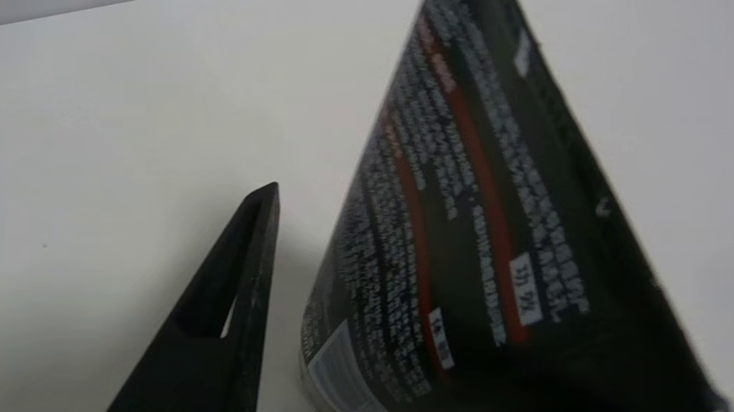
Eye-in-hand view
Tell me the distance between the camera and the point at (37,213).
Answer: 17.9cm
Say whether the point at (178,290) is located less than 40cm from the camera that shot this. (yes/no)
Answer: Yes
Along the viewing direction, how far away is the point at (20,326)?
Answer: 15.5cm
which of the point at (302,235) and the point at (146,317) does the camera see from farther away
Answer: The point at (302,235)
Which is the closer of the two, the point at (247,69) or the point at (175,163)?
Answer: The point at (175,163)
